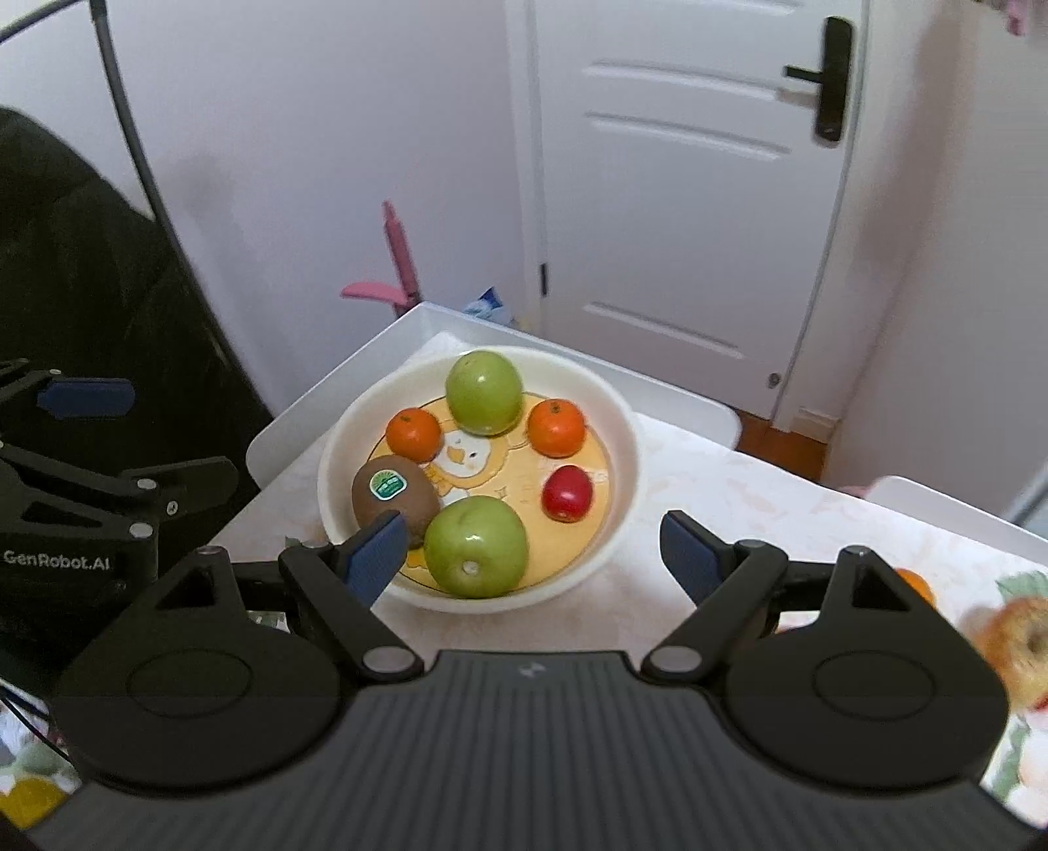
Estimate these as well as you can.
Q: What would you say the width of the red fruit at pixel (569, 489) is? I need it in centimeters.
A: Close to 2.9 centimetres.
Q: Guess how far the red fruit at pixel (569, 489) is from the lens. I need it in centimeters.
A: 27.5 centimetres or so.
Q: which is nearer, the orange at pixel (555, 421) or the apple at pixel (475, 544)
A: Closer: the apple
